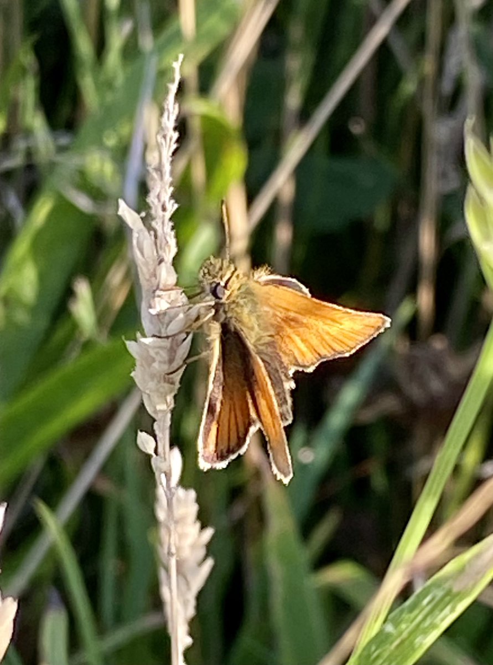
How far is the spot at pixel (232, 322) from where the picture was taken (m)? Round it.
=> Looks like 0.14 meters.
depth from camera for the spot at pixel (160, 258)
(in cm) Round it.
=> 12 centimeters.
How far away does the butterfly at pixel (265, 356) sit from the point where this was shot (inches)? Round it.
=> Maybe 5 inches.
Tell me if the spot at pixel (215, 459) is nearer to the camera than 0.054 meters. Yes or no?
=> no
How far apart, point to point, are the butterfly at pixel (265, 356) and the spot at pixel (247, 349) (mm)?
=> I'd say 3 millimeters.
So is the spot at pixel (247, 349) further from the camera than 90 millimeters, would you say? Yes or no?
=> yes
